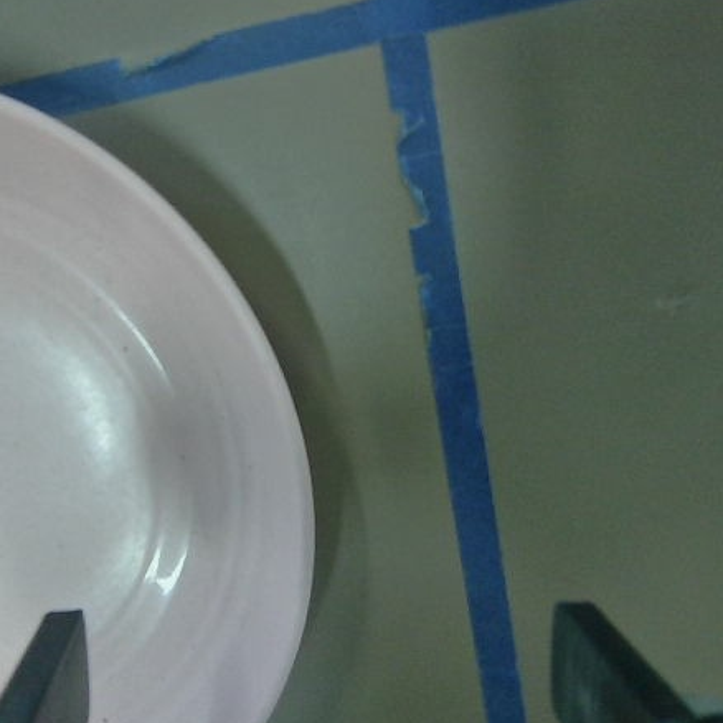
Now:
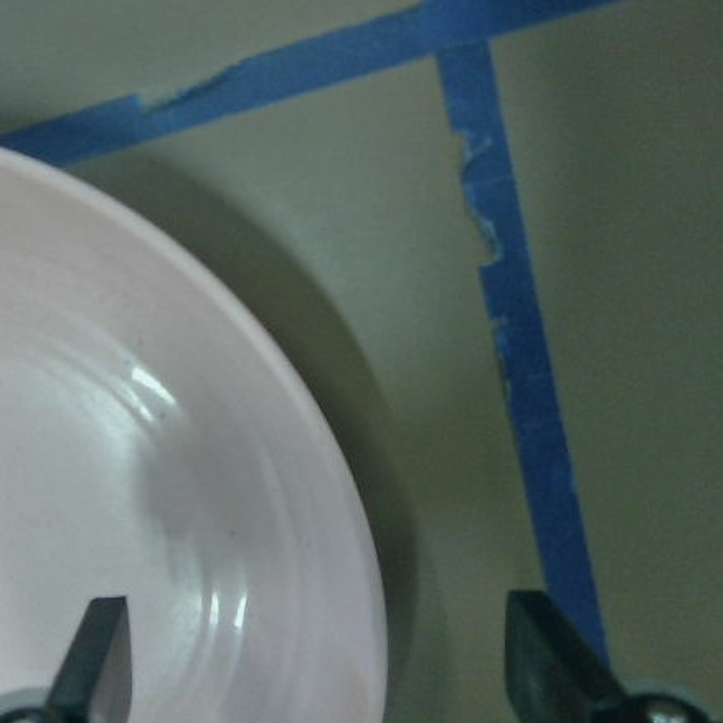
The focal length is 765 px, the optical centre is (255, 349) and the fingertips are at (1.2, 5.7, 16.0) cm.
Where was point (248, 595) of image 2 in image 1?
[192, 528]
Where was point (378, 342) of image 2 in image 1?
[321, 293]
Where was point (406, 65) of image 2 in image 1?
[355, 50]
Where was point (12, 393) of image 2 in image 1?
out of view
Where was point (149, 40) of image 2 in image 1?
[132, 12]
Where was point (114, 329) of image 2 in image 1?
[87, 268]
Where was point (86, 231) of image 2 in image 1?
[70, 177]
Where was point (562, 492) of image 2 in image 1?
[470, 428]
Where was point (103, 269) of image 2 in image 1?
[81, 213]
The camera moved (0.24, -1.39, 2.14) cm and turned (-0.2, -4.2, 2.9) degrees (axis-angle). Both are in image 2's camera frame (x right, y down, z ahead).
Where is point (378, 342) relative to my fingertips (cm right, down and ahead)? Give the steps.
Same point in image 1: (321, 293)
Lens distortion: small
Corrected for the turn = (321, 293) rotated by (0.2, 4.2, -2.9) degrees = (375, 285)
Shift in y = 285 - 342 = -57 px
Pixels from centre = 285 - 349 = -64 px
Depth = (focal length * move down - pixels from centre * move ahead) / shift = (765 * (-1.39) - (-64) * 2.14) / (-57) = (-1063.35 - (-136.96)) / (-57) = -926.39 / (-57) = 16.3 cm
Right of the camera = (x - centre x) * depth / focal length = (378 - 255) * 16.3 / 765 = 2.6 cm
Down from the camera = (y - centre y) * depth / focal length = (342 - 349) * 16.3 / 765 = -0.1 cm
From the fingertips = (right, down, depth) - fingertips = (2.6, -0.1, 16.3) - (1.2, 5.7, 16.0) = (1.4, -5.8, 0.3) cm
Between the fingers? no
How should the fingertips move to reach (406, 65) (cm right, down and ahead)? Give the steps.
Same point in image 1: (355, 50)
Lens distortion: small
Corrected for the turn = (355, 50) rotated by (0.2, 4.2, -2.9) degrees = (397, 37)
Shift in y = 37 - 65 = -28 px
Pixels from centre = 37 - 349 = -312 px
Depth = (focal length * move down - pixels from centre * move ahead) / shift = (765 * (-1.39) - (-312) * 2.14) / (-28) = (-1063.35 - (-667.68)) / (-28) = -395.67 / (-28) = 14.1 cm
Right of the camera = (x - centre x) * depth / focal length = (406 - 255) * 14.1 / 765 = 2.8 cm
Down from the camera = (y - centre y) * depth / focal length = (65 - 349) * 14.1 / 765 = -5.2 cm
From the fingertips = (right, down, depth) - fingertips = (2.8, -5.2, 14.1) - (1.2, 5.7, 16.0) = (1.6, -10.9, -1.9) cm
Between the fingers? no
